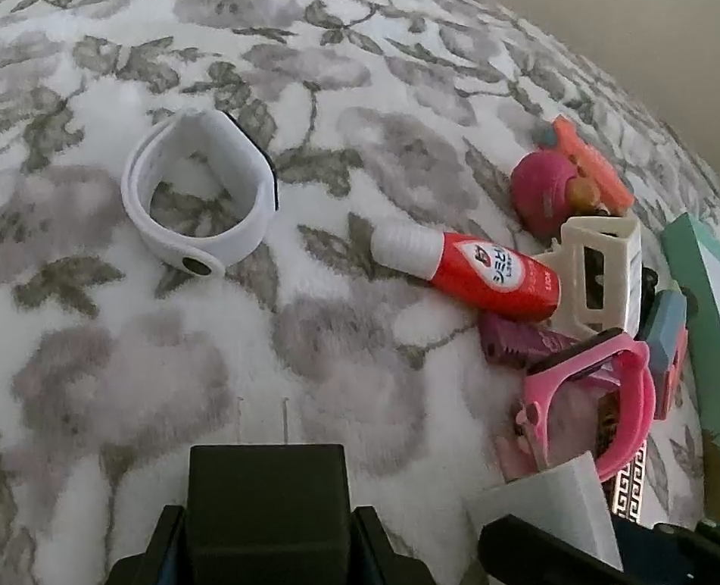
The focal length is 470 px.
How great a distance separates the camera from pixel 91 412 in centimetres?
11.1

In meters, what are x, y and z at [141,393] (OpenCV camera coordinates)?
(-0.062, 0.027, 0.120)

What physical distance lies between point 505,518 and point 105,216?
0.529 feet

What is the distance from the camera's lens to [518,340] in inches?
6.63

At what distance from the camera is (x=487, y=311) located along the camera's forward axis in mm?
173

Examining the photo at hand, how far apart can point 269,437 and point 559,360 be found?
105 mm

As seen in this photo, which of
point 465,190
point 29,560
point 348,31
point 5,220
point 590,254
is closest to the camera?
point 29,560

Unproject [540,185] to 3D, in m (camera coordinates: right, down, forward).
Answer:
(0.085, -0.053, 0.204)

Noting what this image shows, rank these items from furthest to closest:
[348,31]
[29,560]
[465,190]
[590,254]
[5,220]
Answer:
1. [348,31]
2. [465,190]
3. [590,254]
4. [5,220]
5. [29,560]

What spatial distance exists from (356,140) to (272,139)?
0.130ft

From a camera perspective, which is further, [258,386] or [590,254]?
[590,254]

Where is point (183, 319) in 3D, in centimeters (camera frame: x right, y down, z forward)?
(-5.4, 0.7, 13.6)

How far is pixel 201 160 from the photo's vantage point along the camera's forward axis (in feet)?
0.563

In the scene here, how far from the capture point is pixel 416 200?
0.201m

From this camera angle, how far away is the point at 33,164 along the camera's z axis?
147mm

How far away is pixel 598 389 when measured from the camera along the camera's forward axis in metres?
0.189

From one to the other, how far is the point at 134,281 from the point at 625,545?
7.07 inches

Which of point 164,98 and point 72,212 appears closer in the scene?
point 72,212

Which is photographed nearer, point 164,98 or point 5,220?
point 5,220

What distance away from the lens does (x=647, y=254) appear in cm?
27.3

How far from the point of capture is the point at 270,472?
0.098m

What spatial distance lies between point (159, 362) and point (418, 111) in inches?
7.51

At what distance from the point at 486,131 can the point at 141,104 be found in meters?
0.184
